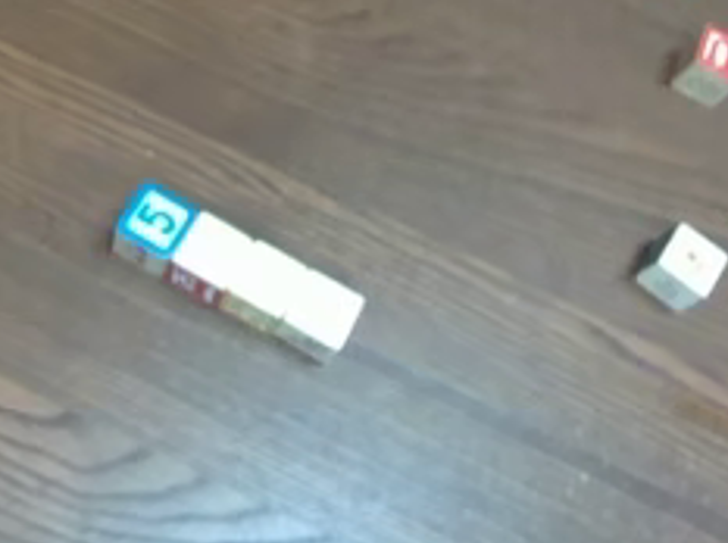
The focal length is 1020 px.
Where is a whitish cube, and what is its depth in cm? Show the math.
Location: (685, 260)
Edges: (653, 296), (708, 241)
Size in pixels = √((708 - 653)² + (296 - 241)²) = 78 px
Real size ≈ 4.1 cm
Depth = focal length × real size / size in pixels = 1020 × 4.1 / 78 = 53.6 cm
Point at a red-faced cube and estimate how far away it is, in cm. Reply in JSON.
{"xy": [713, 73], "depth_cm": 59.2}
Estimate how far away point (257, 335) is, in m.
0.504
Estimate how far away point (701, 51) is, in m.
0.594
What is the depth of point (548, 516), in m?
0.491
